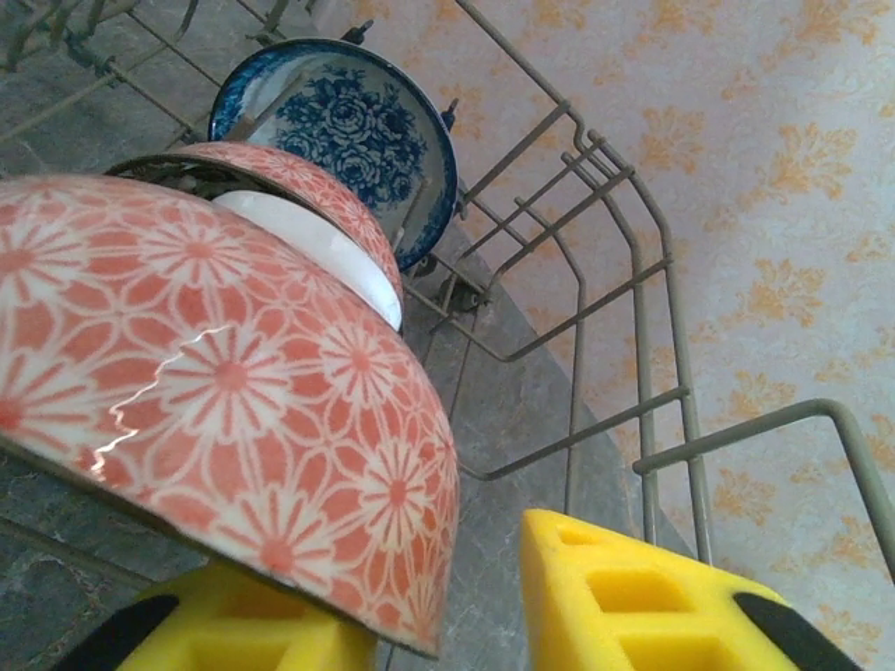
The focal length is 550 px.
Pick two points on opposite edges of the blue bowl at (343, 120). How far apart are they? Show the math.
Real size: about 10.8 cm
Edges: (242, 63), (455, 204)
Apparent size = sqrt((455 - 242)^2 + (204 - 63)^2) = 255 px
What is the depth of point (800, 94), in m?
0.362
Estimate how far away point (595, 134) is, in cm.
30.4
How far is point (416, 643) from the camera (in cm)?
6.7
